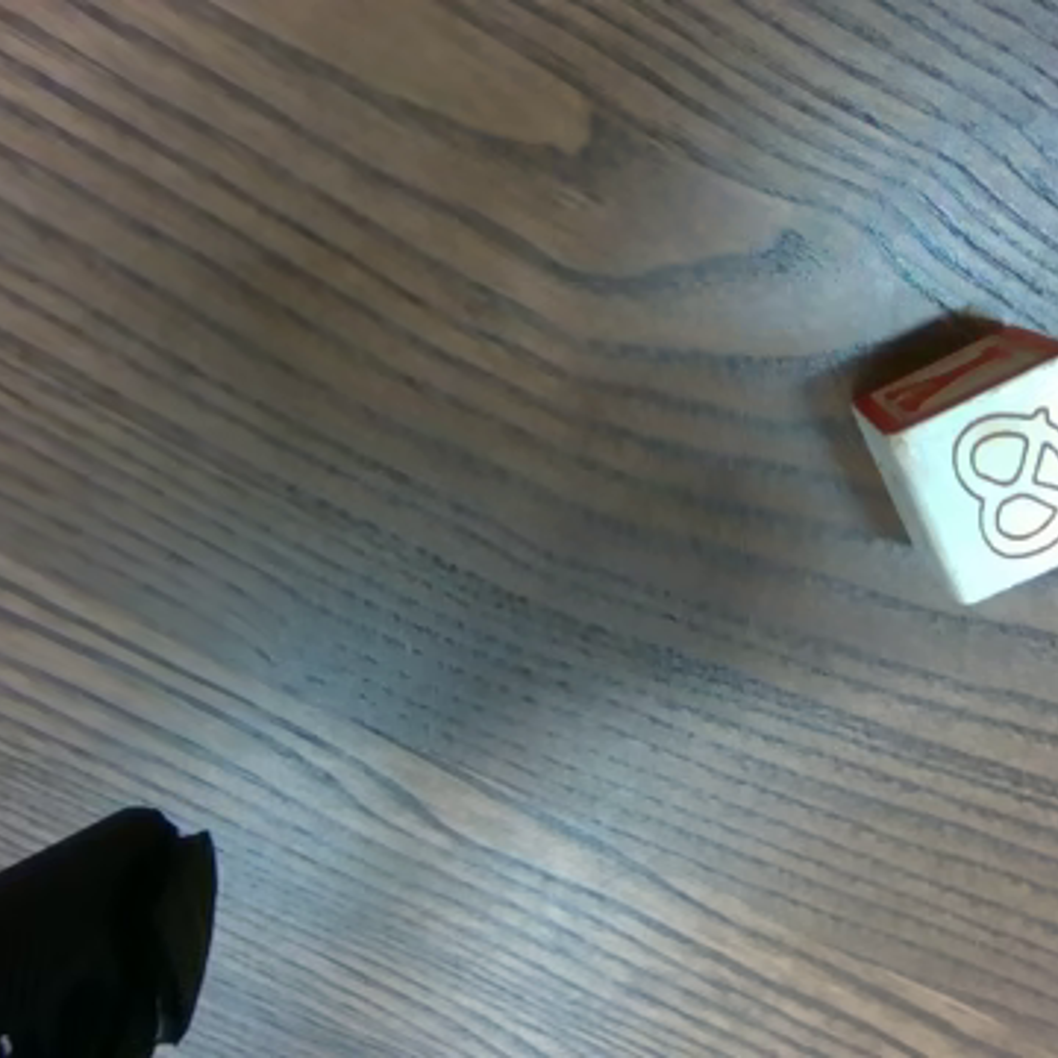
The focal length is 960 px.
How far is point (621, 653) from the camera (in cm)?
18.3
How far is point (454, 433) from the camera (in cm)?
17.0
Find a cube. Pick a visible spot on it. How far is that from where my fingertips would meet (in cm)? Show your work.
Where the fingertips would meet: at (642, 868), depth: about 9.5 cm
Cube: at (983, 430), depth: about 13.9 cm
Ahead = object depth - fingertip depth = 13.9 - 9.5 = 4.4 cm
Right of the fingertips: about 4.9 cm
Down from the fingertips: about -4.8 cm
Distance = sqrt(ahead^2 + right^2 + down^2) = sqrt(4.4^2 + 4.9^2 + (-4.8)^2) = 8.1 cm
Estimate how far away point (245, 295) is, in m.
0.163
